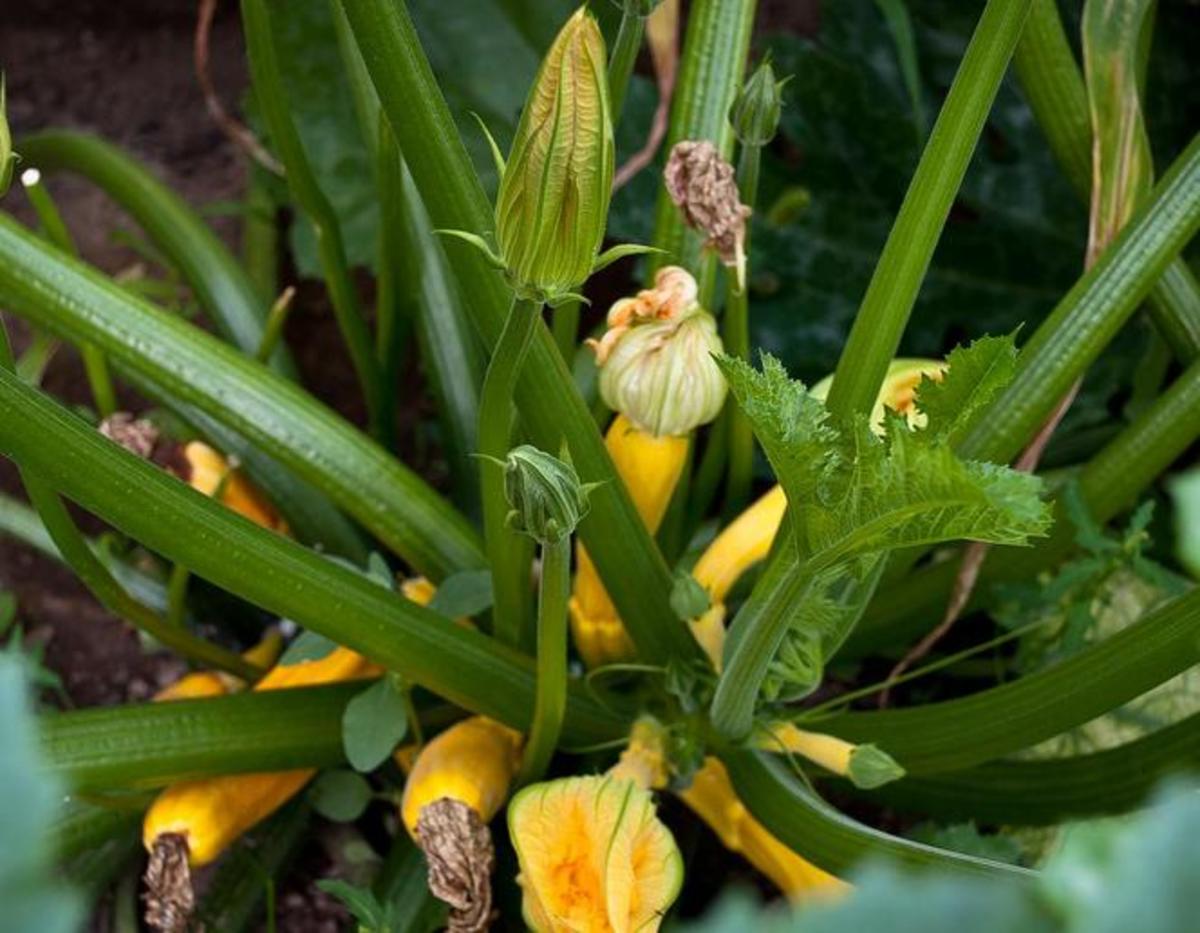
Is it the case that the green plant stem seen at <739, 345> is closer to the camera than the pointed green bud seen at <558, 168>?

No

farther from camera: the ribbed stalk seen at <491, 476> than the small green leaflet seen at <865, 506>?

Yes

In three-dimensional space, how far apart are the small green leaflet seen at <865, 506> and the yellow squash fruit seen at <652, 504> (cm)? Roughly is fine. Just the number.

22

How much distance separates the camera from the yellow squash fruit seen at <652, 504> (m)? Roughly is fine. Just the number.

1.03

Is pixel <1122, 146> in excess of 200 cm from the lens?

No

